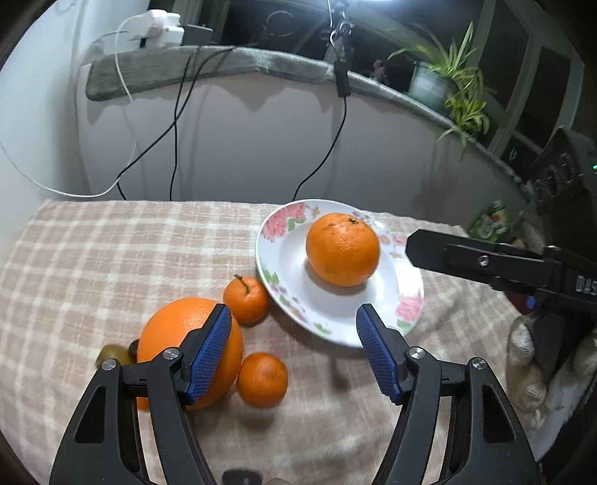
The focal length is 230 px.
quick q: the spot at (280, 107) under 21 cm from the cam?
no
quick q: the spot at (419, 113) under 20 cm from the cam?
no
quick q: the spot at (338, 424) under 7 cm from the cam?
no
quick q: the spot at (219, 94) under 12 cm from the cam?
no
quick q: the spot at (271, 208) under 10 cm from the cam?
no
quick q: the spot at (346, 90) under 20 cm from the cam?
no
